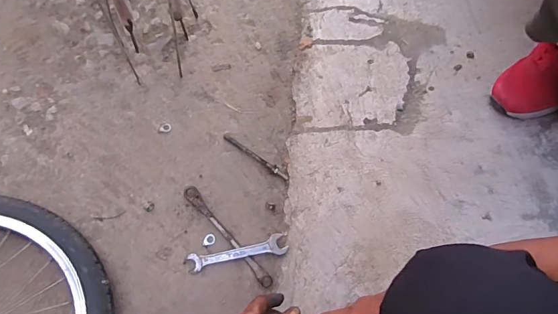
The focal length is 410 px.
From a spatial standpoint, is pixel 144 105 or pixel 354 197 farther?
pixel 144 105

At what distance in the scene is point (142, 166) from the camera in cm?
77.9

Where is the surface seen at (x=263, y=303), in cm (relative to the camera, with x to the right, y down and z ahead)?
(-2.0, 19.1, 53.5)

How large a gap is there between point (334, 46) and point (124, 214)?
52.0 centimetres

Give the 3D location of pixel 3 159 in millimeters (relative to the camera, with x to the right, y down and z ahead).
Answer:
(-510, 4, 771)

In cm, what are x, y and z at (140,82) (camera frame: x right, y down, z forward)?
(-27.2, -14.8, 82.0)

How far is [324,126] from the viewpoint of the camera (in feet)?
2.583

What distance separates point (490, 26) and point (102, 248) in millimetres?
827

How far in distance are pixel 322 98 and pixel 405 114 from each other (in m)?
0.161

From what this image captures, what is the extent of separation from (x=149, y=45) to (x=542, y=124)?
0.760 meters

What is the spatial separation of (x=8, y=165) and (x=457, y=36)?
880mm

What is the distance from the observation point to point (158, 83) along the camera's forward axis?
2.710 ft

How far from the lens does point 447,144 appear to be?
0.737 meters

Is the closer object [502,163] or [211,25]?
[502,163]

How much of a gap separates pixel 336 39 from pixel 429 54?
0.184 m

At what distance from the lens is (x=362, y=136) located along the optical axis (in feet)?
2.496

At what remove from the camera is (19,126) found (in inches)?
31.13

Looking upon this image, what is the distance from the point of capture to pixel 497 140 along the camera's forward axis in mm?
724

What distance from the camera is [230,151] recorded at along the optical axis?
793 mm

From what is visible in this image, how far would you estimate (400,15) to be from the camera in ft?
2.726
